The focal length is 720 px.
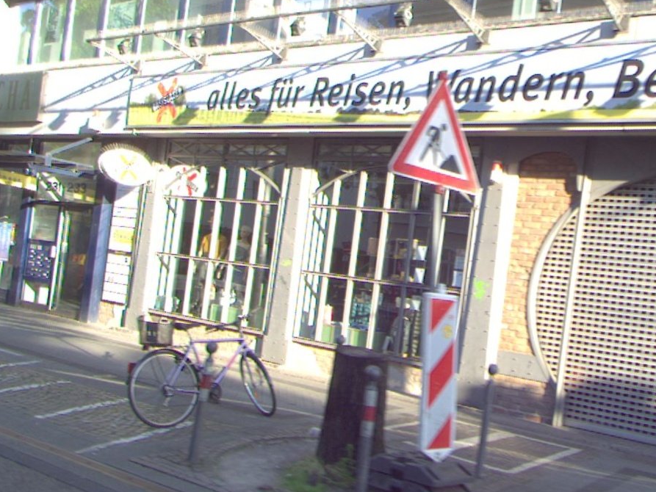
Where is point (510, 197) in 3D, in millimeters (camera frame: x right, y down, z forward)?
(2495, -635, 9659)

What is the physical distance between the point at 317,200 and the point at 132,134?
422cm

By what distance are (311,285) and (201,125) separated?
332cm

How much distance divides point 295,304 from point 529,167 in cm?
450

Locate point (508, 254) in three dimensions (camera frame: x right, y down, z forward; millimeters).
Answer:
(2454, 100, 9604)

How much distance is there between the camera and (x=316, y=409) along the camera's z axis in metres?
8.52

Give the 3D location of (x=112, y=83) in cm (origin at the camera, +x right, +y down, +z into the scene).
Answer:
(-402, -297, 1505)

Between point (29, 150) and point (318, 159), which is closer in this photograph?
point (318, 159)

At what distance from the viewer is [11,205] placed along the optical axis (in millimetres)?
18464

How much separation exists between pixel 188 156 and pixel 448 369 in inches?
399

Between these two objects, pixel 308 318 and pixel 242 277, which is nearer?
pixel 308 318

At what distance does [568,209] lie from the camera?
9.12m

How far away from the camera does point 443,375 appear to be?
4873 millimetres

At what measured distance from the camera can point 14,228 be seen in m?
17.7

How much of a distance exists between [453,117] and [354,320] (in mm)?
8757

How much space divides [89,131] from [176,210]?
226 cm

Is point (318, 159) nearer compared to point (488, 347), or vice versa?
point (488, 347)

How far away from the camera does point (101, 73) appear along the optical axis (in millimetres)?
15347

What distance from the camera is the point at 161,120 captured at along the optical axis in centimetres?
1389

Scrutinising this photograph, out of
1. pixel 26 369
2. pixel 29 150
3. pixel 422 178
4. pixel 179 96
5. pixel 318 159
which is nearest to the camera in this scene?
pixel 422 178

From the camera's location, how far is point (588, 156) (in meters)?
9.03

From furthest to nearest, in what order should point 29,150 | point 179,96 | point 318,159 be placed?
point 29,150, point 179,96, point 318,159

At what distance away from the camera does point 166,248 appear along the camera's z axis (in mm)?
14763
